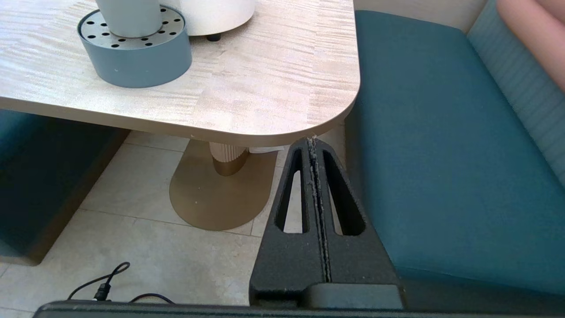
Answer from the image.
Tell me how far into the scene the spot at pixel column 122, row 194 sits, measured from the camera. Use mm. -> Maybe 1050 mm.
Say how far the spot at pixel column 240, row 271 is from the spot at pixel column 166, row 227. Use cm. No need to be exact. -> About 31 cm.
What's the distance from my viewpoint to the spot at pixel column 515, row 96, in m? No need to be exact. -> 0.92 m from the camera.
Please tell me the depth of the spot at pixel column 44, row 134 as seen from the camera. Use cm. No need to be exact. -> 77 cm from the camera.
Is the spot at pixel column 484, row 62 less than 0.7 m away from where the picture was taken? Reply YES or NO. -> NO
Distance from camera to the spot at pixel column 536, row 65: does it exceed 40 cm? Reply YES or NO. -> YES
